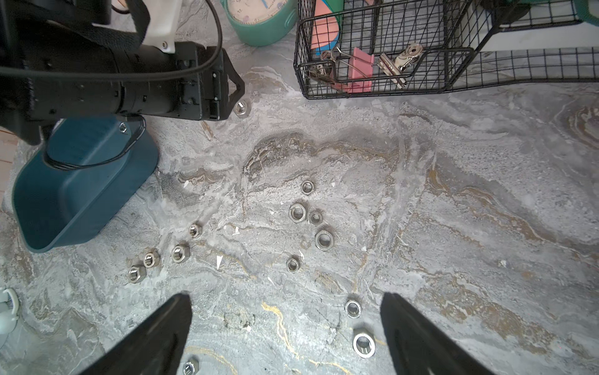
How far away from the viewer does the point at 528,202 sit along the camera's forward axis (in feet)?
0.768

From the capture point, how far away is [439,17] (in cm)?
29.0

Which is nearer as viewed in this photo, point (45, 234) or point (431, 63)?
point (431, 63)

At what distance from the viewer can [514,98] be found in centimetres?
25.5

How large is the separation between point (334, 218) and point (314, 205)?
0.101 ft

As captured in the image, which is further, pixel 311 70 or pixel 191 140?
pixel 191 140

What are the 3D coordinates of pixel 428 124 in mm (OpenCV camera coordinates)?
(185, -74, 274)

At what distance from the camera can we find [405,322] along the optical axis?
0.077m

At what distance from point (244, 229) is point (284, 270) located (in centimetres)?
8.1

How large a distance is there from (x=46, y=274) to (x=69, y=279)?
64 mm

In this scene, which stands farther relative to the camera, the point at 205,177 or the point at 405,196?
the point at 205,177

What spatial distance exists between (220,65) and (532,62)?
14.57 inches

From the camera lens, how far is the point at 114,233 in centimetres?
37.6

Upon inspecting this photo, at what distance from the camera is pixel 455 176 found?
0.840 feet

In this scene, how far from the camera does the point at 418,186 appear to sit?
0.264 m

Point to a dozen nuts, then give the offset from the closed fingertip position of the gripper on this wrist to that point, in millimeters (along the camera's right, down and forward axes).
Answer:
(323, 239), offset (48, 18, 187)

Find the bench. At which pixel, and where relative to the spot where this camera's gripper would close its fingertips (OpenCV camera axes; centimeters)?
(454,194), offset (20.2, -4.0, 15.8)

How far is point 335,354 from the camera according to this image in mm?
255

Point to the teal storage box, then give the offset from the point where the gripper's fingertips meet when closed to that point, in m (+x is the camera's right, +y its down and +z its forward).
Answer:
(74, 194), offset (-0.425, -0.032, 0.322)

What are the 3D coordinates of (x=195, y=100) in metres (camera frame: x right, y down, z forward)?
(-0.092, -0.079, 0.211)
